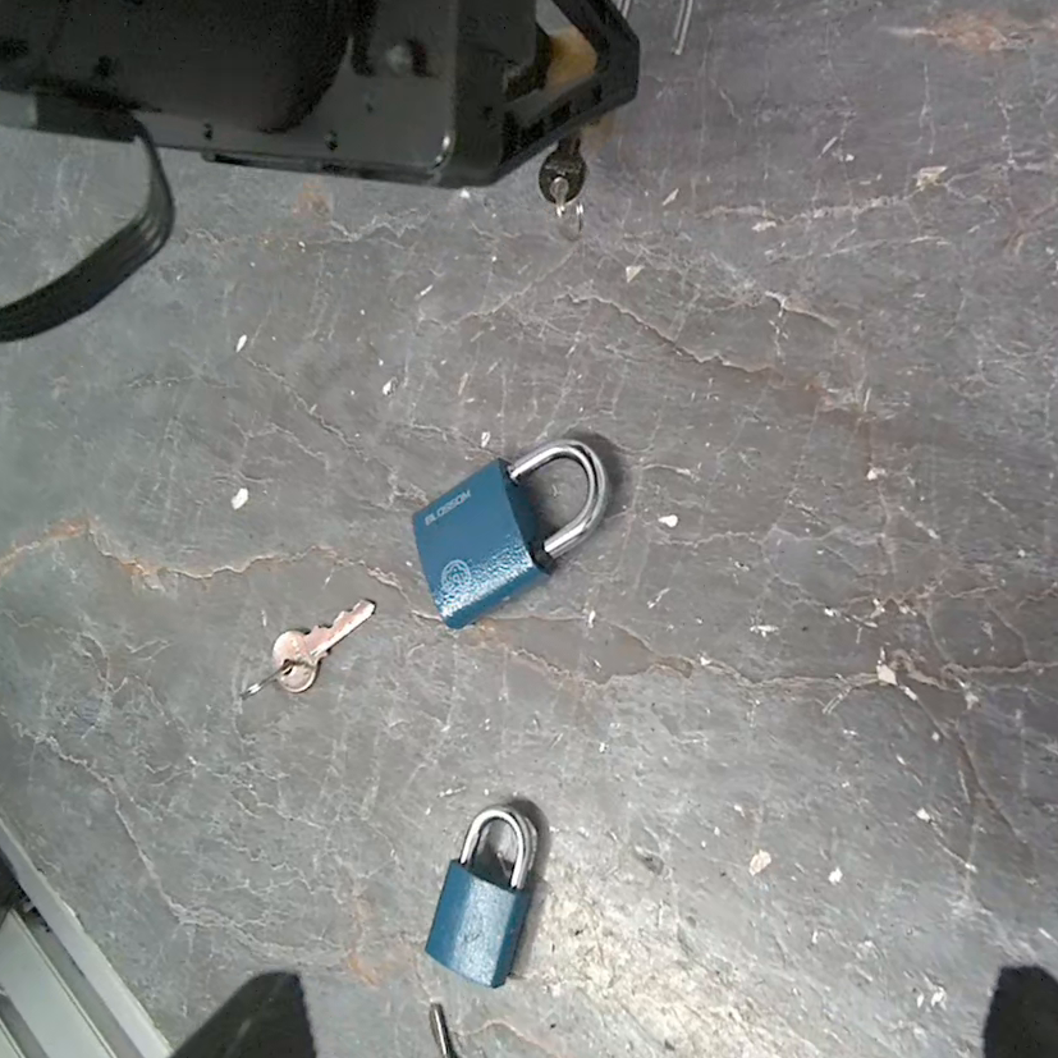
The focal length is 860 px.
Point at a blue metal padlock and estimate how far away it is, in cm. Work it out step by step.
Pixel: (488, 553)
Endpoints: (479, 470), (544, 576)
Size in the image = √((544 − 479)² + (576 − 470)²) = 124 px
Actual size ≈ 3.7 cm
Distance from the camera = focal length × actual size ÷ size in the image = 860 × 3.7 ÷ 124 = 25.7 cm
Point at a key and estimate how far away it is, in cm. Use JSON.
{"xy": [301, 649], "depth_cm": 28.9}
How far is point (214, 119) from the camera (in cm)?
15.5
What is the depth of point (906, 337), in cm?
22.7
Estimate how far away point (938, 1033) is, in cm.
19.4
